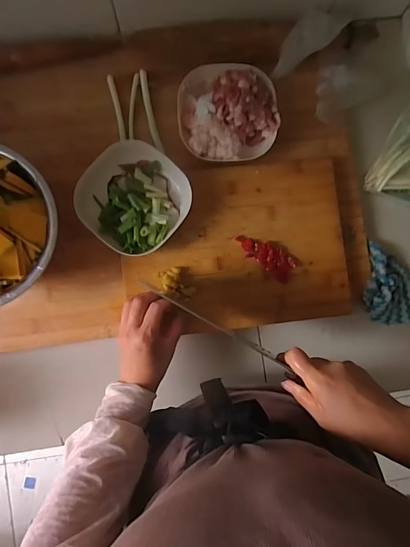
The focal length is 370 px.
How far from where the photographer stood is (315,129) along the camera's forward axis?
568mm

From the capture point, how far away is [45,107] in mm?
552

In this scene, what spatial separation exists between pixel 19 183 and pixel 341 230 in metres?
0.450

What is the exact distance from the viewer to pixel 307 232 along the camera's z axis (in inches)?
21.26

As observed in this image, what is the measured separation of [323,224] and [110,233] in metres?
0.308

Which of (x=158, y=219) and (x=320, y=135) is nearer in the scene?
(x=158, y=219)

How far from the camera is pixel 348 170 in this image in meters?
0.553

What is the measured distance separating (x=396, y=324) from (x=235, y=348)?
0.258 m

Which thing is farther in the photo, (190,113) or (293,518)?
(190,113)

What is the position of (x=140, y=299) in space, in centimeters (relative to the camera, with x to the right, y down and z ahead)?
(-8.3, 3.3, 46.5)

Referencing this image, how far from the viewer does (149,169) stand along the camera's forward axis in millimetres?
522

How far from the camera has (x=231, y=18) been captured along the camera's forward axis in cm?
56.5

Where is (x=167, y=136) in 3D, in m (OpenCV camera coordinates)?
(-0.057, -0.210, 0.561)

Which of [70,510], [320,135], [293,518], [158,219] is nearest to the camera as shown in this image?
[293,518]

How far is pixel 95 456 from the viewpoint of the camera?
0.394 meters

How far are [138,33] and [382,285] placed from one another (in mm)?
537

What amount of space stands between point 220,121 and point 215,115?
0.011 m

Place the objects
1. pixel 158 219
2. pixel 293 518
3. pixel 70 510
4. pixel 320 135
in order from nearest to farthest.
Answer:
pixel 293 518 → pixel 70 510 → pixel 158 219 → pixel 320 135

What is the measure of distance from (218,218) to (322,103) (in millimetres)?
241

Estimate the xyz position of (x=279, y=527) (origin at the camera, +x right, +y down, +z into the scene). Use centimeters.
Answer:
(4.7, 15.8, 22.8)

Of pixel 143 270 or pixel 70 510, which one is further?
pixel 143 270

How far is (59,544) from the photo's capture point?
32.4 centimetres

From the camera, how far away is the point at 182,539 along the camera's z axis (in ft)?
0.766
